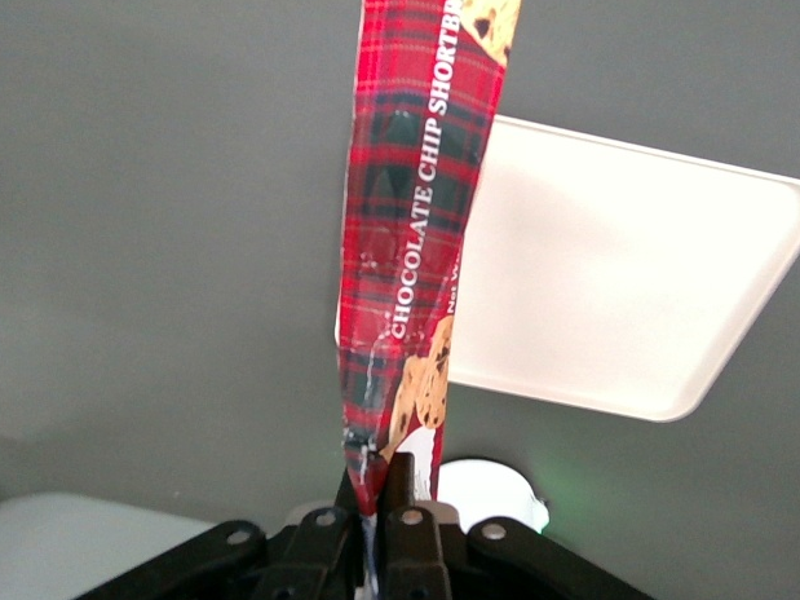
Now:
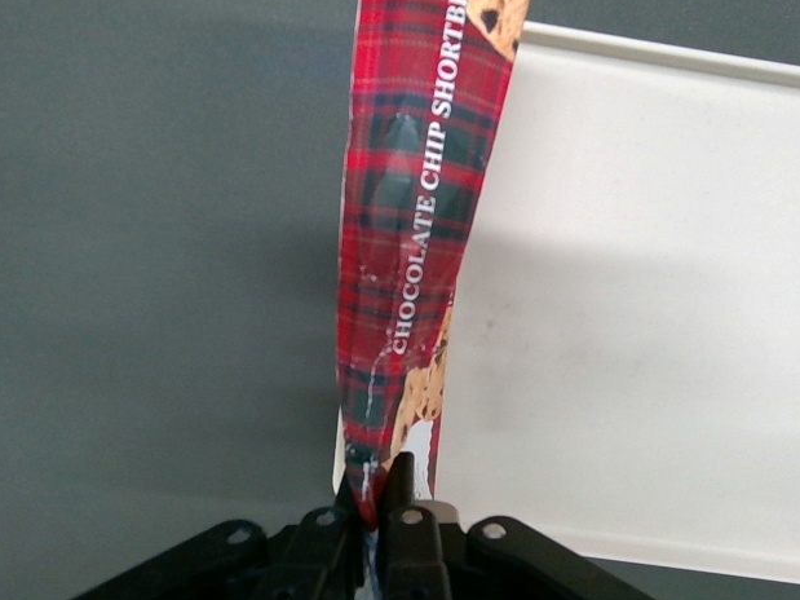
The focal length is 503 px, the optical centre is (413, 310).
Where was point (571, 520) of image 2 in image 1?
[472, 365]
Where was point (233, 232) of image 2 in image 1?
[295, 195]
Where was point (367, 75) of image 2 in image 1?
moved
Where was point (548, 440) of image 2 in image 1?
[458, 317]
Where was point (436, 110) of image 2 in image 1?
moved
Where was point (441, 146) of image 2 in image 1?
moved
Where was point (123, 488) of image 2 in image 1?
[226, 331]
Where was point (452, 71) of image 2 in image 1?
moved
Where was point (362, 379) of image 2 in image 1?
moved
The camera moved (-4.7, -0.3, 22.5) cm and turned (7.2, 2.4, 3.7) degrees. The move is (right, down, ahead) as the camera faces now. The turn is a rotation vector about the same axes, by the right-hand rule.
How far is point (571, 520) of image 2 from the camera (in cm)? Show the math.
Same point in image 1: (472, 365)
Lens distortion: small
Without the rotation = (472, 365) rotated by (-7.2, -2.4, -3.7) degrees = (457, 426)
Parallax in x = 457 - 571 = -114 px
Pixels from centre = 457 - 413 = 44 px
Depth = (focal length * move right - pixels from centre * move ahead) / parallax = (503 * (-4.7) - 44 * 22.5) / (-114) = (-2364.1 - 990) / (-114) = -3354.1 / (-114) = 29.4 cm
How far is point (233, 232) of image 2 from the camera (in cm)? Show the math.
Same point in image 1: (295, 195)
Lens distortion: small
Without the rotation = (295, 195) rotated by (-7.2, -2.4, -3.7) degrees = (270, 267)
Parallax in x = 270 - 233 = 37 px
Pixels from centre = 270 - 413 = -143 px
Depth = (focal length * move right - pixels from centre * move ahead) / parallax = (503 * (-4.7) - (-143) * 22.5) / 37 = (-2364.1 - (-3217.5)) / 37 = 853.4 / 37 = 23.1 cm
